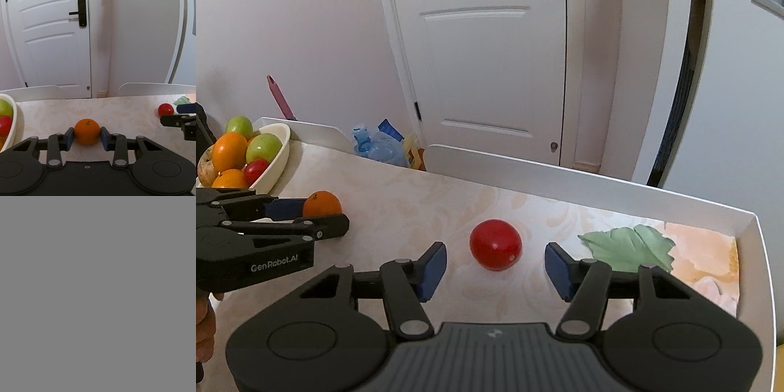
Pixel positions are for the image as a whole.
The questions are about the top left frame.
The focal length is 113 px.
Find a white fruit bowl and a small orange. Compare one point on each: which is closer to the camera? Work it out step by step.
White fruit bowl: at (12, 118), depth: about 15.5 cm
Small orange: at (86, 131), depth: about 13.1 cm
Compare the depths: 13.1 < 15.5
Closer: small orange
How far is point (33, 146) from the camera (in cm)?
7.7
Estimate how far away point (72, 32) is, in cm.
83.3
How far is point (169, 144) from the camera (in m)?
0.140
